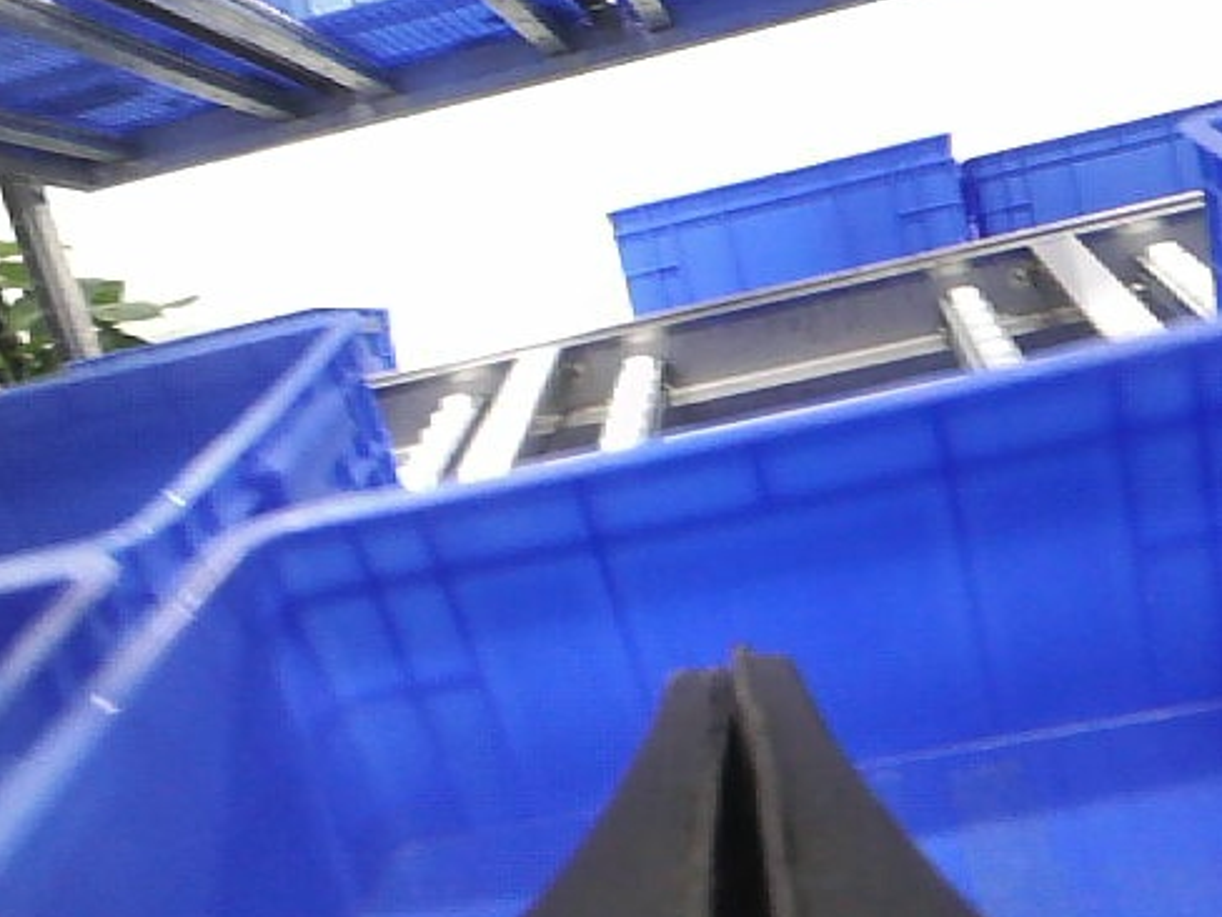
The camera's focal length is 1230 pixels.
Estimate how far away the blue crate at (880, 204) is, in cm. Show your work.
True size ≈ 41.7 cm
Opposite edges: (624, 264), (958, 186)
Size in pixels = √((958 - 624)² + (264 - 186)²) = 343 px
Depth = focal length · true size / size in pixels = 1230 · 41.7 / 343 = 149.5 cm
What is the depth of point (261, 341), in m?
0.809
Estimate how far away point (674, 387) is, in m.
1.165
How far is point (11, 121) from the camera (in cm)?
182.1
